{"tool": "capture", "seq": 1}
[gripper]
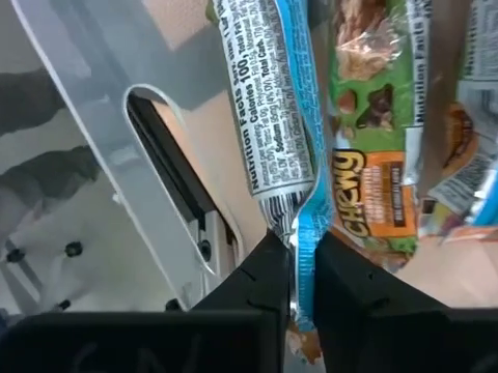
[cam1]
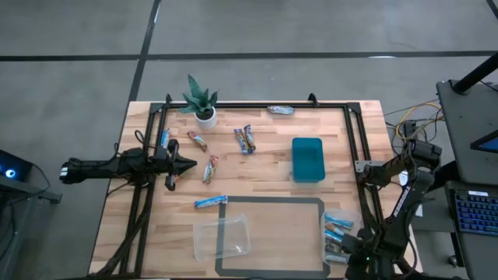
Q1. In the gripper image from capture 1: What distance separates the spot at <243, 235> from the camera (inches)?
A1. 6.7 inches

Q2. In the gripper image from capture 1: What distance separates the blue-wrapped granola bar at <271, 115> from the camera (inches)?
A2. 3.5 inches

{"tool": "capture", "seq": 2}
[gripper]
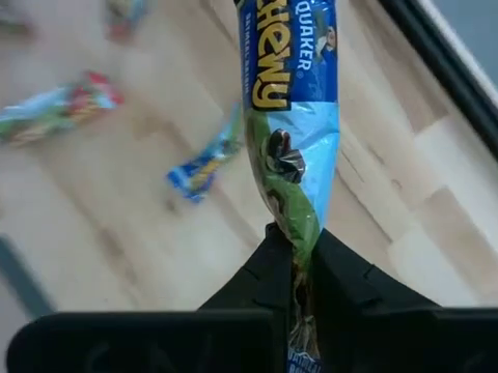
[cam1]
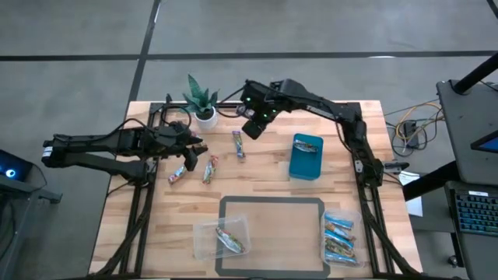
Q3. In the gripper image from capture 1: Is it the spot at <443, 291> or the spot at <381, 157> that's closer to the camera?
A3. the spot at <381, 157>

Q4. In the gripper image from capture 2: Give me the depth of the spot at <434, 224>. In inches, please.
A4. 12.1 inches

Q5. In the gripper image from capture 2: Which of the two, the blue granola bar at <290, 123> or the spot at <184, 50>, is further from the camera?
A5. the spot at <184, 50>

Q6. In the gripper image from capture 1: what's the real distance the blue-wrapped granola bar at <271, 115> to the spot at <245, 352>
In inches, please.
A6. 2.5 inches

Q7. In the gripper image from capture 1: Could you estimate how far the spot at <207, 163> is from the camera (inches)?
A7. 6.4 inches

